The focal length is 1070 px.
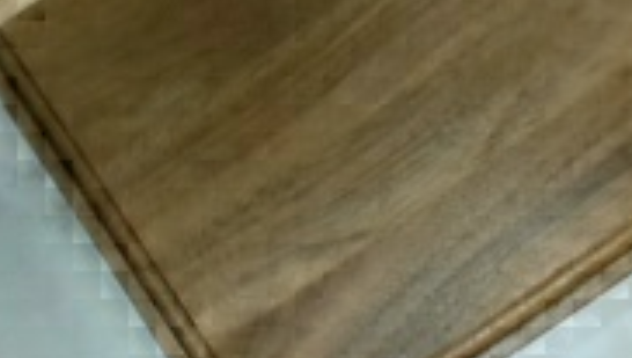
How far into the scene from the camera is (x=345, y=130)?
1.385 feet

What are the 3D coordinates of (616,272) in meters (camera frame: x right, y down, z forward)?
(0.115, 0.036, 0.412)

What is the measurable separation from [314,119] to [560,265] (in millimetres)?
111

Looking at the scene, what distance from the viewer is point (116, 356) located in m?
0.434

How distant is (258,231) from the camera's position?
0.421m

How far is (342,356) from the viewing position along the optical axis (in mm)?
414

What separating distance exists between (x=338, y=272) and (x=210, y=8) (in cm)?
11.8

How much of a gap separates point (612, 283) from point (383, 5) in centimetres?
14.0

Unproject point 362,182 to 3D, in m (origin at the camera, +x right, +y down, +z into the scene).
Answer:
(0.018, 0.001, 0.420)

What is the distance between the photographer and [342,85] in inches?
16.69

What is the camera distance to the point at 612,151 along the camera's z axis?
415mm

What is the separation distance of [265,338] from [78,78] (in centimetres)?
12.9

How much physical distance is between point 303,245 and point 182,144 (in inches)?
2.48

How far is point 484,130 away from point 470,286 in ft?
0.200

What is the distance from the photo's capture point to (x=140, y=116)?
0.429 metres

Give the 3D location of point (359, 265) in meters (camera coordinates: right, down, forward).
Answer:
(0.017, 0.034, 0.417)

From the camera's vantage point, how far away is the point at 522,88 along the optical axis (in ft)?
1.375

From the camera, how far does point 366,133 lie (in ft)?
1.383
